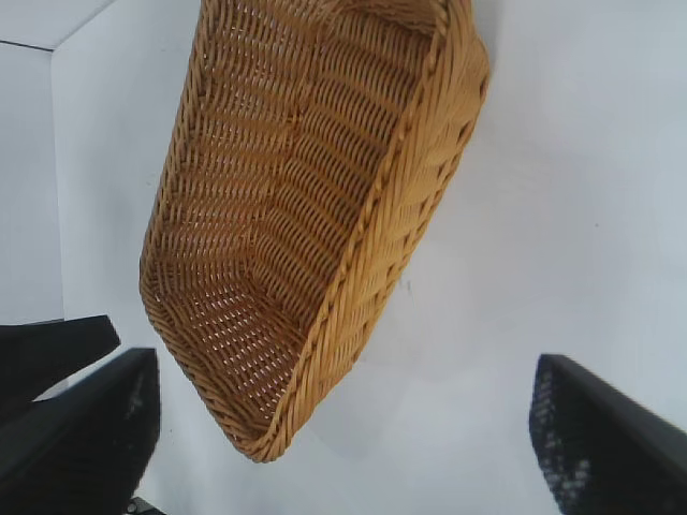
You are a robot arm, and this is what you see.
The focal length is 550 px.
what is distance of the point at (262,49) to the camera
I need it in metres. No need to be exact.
Somewhere near 0.35 metres.
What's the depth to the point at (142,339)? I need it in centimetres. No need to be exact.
It's roughly 55 centimetres from the lens.
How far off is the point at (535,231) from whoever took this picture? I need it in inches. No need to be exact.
11 inches or so.
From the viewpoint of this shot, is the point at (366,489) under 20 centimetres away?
No
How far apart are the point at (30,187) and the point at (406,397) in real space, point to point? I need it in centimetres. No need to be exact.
Just about 61 centimetres.
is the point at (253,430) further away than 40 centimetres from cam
No
